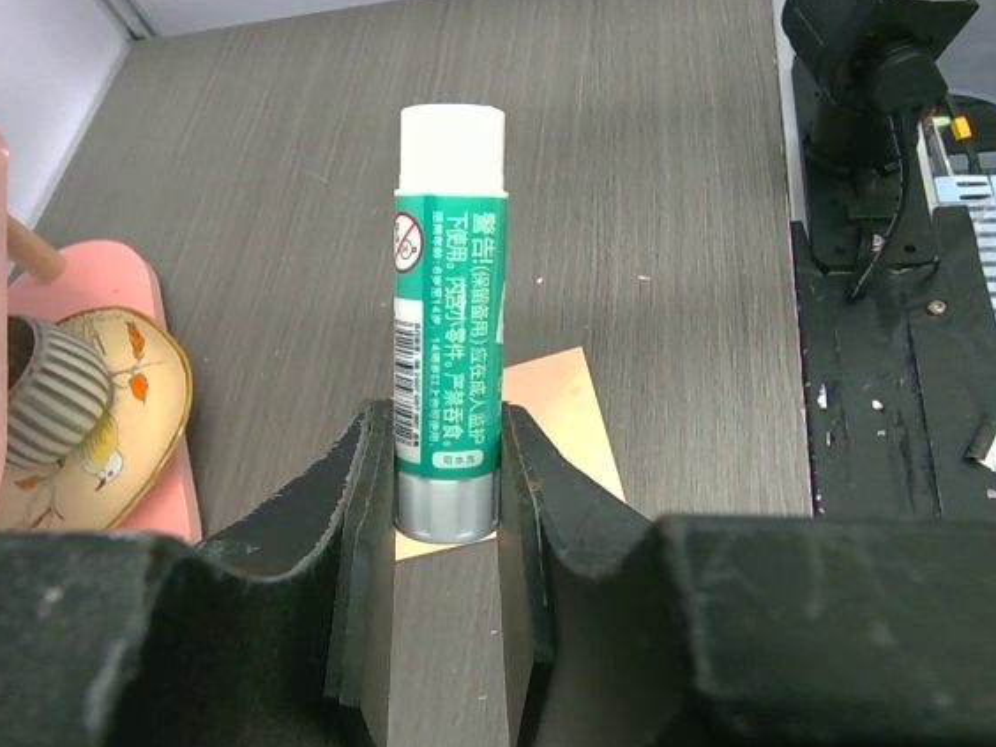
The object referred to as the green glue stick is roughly 0.073 meters long.
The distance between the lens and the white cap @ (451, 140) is 0.110 meters.
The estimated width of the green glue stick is 0.018 meters.
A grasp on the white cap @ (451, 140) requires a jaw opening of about 0.017 meters.
